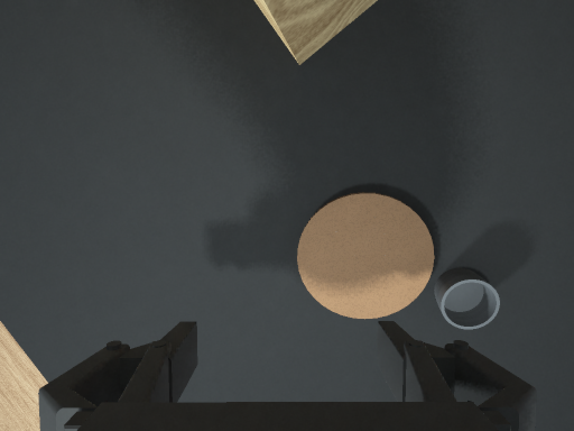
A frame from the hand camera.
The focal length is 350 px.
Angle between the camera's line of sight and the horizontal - 73 deg
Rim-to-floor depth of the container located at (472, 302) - 16 mm
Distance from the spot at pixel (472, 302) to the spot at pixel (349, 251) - 90 mm
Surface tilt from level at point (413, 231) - 0 deg
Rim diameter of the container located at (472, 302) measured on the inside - 31 mm
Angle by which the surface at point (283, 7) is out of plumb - 0 deg
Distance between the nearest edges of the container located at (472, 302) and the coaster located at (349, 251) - 6 mm
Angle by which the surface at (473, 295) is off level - 0 deg
